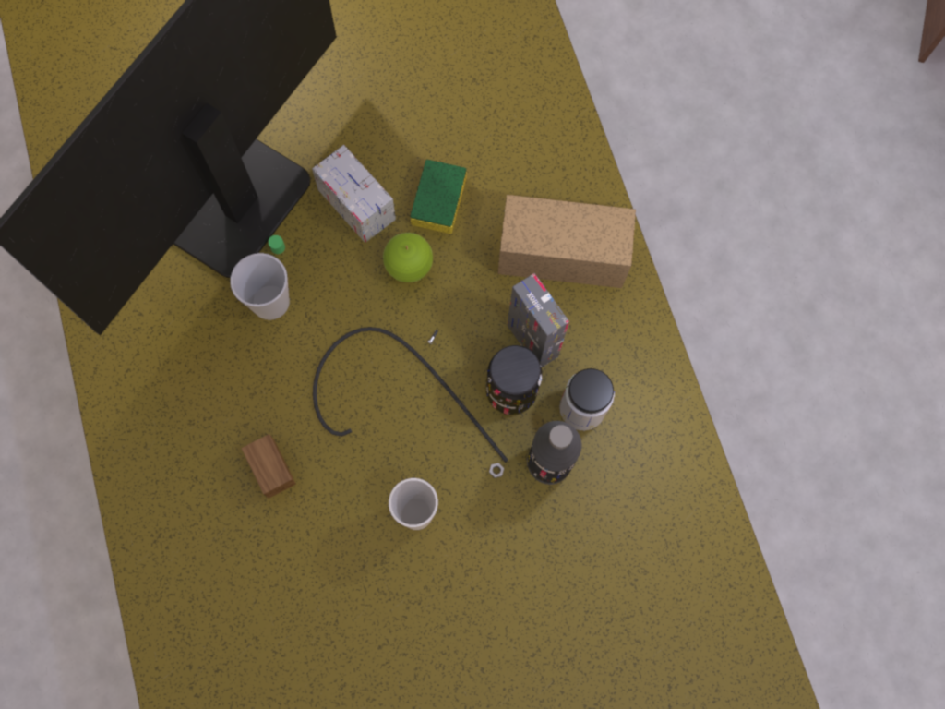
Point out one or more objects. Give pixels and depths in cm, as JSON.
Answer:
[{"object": "cup", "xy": [261, 285], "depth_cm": 163.5}]

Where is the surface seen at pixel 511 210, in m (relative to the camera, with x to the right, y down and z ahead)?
(0.059, -0.216, 1.582)

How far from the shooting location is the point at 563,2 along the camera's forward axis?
2561mm

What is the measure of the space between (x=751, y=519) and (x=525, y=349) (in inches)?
37.20

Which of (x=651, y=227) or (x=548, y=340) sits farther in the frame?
(x=651, y=227)

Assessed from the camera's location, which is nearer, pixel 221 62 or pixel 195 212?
pixel 221 62

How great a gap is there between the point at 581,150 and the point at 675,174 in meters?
0.776

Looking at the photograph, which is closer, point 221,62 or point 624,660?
point 221,62

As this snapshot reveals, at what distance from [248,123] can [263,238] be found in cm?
18.6

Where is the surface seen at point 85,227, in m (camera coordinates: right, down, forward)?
(-0.491, -0.161, 1.332)

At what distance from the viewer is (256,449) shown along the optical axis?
1.530 meters

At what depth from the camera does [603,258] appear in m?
1.562

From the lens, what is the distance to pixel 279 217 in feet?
5.476

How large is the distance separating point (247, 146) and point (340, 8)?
0.348 m

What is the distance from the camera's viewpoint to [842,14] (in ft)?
8.398

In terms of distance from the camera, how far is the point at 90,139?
1237 millimetres

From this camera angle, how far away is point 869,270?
2.371 meters

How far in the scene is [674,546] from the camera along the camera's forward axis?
153.9 centimetres
